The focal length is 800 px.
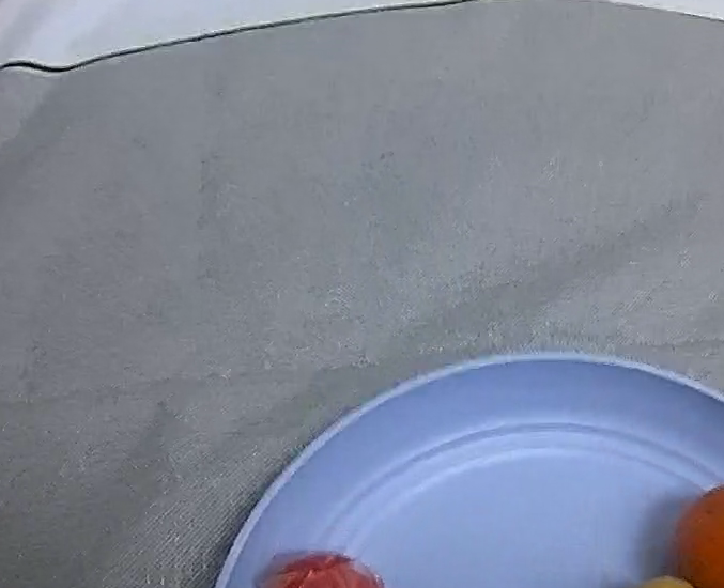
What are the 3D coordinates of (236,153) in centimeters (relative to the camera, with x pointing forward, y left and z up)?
(33.4, 5.3, 6.1)

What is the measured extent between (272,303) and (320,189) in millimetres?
60

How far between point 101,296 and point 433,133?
0.154 meters

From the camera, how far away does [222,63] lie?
1.239 ft

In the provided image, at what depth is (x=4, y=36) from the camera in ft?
1.303

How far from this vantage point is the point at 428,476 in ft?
0.743

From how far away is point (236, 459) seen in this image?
0.237 m

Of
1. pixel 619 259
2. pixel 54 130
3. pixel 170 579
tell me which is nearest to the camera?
pixel 170 579

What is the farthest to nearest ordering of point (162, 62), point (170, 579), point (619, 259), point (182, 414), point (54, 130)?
point (162, 62)
point (54, 130)
point (619, 259)
point (182, 414)
point (170, 579)

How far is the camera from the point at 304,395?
254 mm

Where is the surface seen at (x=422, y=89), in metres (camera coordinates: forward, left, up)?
(0.359, -0.027, 0.095)

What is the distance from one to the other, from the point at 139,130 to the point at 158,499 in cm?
18.5

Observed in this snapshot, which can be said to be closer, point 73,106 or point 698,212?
point 698,212

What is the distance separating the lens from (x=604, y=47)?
382 millimetres

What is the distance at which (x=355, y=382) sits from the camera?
0.844 ft

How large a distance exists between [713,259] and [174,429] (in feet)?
0.699

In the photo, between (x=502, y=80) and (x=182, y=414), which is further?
(x=502, y=80)

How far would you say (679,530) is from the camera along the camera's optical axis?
20.6cm

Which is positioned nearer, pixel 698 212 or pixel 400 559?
pixel 400 559

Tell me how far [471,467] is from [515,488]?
0.015 metres

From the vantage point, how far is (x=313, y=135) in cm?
34.0

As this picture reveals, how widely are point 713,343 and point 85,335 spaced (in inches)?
8.92

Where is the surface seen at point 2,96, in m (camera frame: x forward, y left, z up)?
(0.369, 0.181, 0.107)
